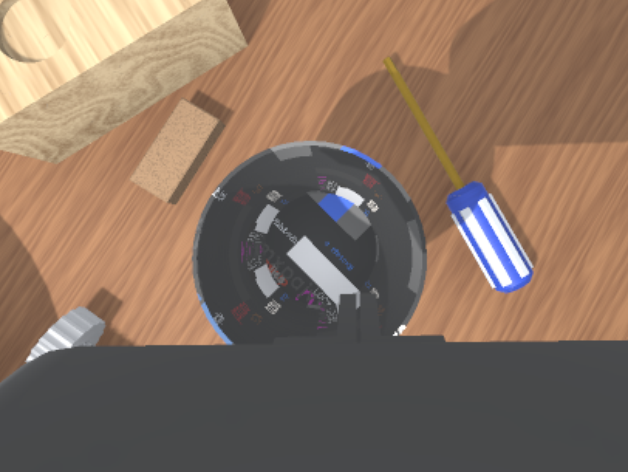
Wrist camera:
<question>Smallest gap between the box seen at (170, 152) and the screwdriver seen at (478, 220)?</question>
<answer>0.095 m</answer>
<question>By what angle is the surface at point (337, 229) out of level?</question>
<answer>0°</answer>
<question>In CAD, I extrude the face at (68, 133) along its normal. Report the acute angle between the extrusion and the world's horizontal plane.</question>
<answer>0°</answer>
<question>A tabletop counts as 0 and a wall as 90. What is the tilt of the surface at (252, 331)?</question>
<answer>87°</answer>
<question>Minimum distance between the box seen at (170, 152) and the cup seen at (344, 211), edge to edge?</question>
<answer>0.049 m</answer>
